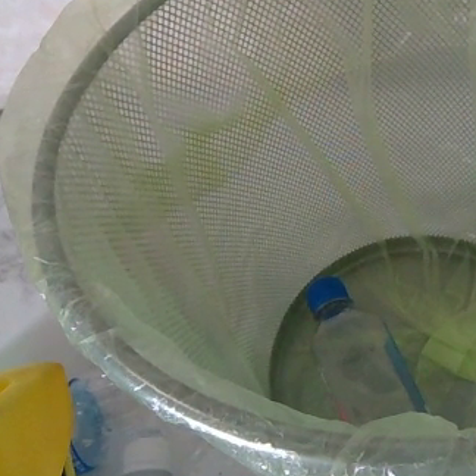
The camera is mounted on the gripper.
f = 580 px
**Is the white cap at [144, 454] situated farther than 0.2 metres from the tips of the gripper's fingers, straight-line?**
yes

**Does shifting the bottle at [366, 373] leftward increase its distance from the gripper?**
no

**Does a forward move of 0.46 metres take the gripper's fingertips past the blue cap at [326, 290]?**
yes

